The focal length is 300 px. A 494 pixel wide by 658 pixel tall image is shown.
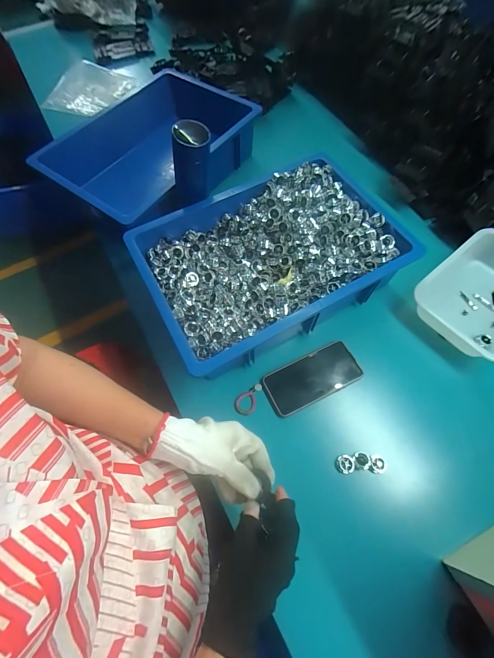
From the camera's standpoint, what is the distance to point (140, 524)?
10.75 inches

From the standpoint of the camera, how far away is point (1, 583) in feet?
0.528

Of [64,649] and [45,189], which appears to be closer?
[64,649]

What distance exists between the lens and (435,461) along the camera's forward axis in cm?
49.9

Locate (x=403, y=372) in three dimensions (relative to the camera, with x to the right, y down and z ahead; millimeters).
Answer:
(299, 83, 576)

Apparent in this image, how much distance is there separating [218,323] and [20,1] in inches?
82.59

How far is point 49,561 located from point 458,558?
1.736ft

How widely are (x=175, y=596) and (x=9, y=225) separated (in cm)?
212.7

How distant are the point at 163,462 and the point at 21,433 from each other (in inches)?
8.04

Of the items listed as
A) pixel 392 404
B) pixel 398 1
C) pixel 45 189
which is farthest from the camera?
pixel 45 189

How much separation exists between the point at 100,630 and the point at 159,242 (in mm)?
547

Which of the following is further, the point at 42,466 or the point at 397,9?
the point at 397,9

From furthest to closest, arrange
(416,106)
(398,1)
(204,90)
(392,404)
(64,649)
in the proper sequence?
(398,1), (204,90), (416,106), (392,404), (64,649)

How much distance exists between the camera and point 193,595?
0.315 m

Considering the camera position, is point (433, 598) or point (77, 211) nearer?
point (433, 598)

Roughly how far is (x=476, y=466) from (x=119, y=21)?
6.708ft

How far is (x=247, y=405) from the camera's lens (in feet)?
1.719

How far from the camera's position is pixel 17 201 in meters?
1.622

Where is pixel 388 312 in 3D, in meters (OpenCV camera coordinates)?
(0.294, -0.034, 0.625)

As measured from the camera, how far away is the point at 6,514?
0.176 metres

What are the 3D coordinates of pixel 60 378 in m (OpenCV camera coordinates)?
(-0.205, 0.055, 0.330)

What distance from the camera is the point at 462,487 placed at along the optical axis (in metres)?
0.476

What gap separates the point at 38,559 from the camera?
0.175 m
